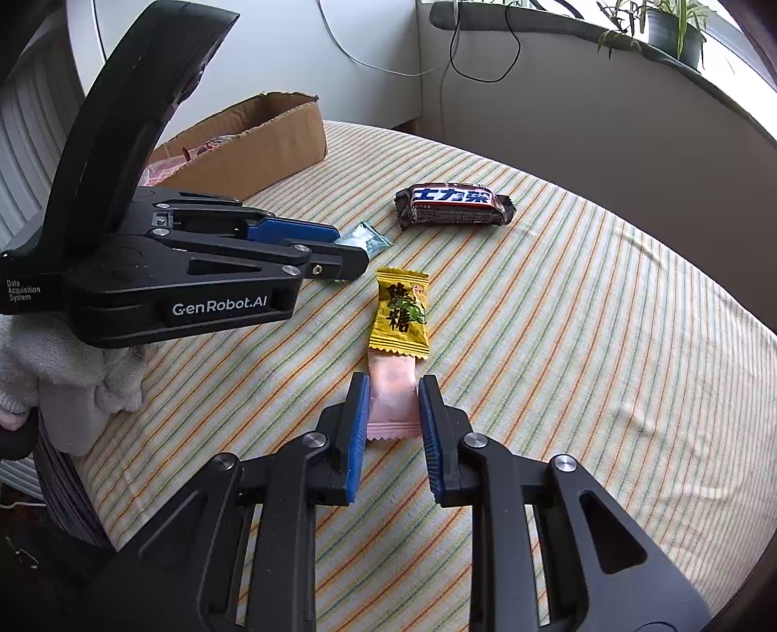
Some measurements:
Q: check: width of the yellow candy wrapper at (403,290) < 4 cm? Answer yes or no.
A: Yes
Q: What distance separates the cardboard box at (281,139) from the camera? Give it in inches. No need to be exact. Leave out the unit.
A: 8
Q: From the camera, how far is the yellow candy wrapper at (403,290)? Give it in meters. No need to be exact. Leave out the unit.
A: 0.15
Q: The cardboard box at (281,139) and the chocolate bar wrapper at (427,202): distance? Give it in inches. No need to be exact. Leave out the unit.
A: 6
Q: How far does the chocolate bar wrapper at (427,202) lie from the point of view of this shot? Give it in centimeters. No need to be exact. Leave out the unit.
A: 17
